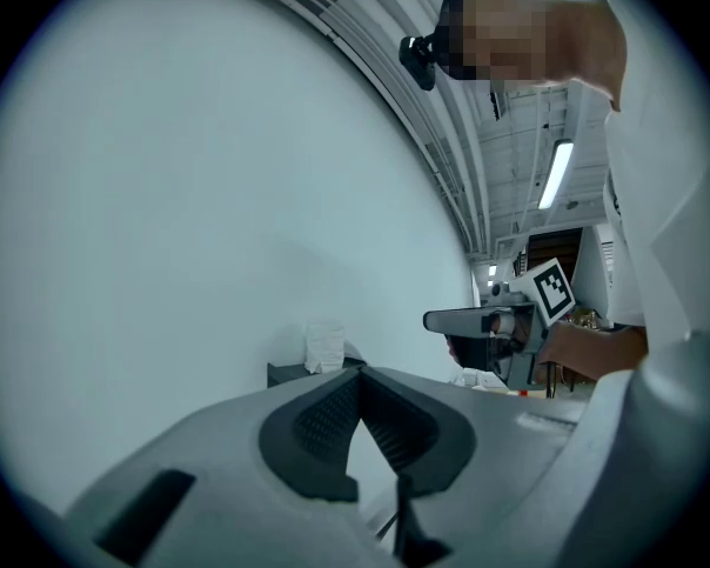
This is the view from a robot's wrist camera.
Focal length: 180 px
Pixel column 444, row 305 has a depth from the camera of 137.8 cm.
The roll at column 322, row 347 has a depth from the camera of 28.2 cm.
Pixel column 333, row 211 has a depth from the camera of 45.3 cm.
Pixel column 453, row 196 has a depth from the camera of 193.0 cm.
Pixel column 500, row 199 has a depth from the camera of 214.5 cm.
Pixel column 205, row 276 has a depth from the camera of 21.7 cm.
